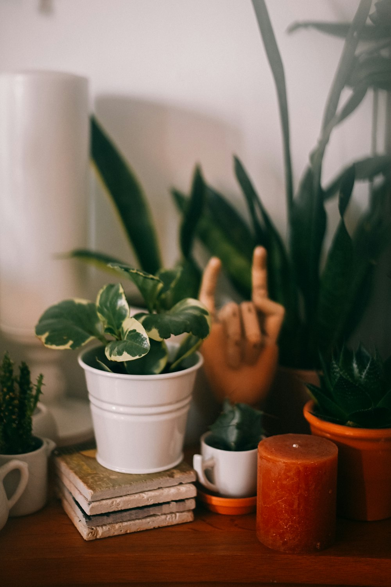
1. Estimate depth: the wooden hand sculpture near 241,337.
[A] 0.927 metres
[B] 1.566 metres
[A]
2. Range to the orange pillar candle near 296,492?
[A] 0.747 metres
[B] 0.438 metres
[A]
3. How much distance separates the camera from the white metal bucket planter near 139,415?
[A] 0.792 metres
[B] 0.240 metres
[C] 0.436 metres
[A]
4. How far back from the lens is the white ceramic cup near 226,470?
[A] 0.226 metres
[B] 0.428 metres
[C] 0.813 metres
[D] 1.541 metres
[C]
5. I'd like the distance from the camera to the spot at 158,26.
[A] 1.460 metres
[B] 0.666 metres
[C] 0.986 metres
[C]
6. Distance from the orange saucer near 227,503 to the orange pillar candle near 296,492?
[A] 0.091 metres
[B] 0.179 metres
[A]
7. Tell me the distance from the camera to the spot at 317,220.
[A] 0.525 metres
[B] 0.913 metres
[B]
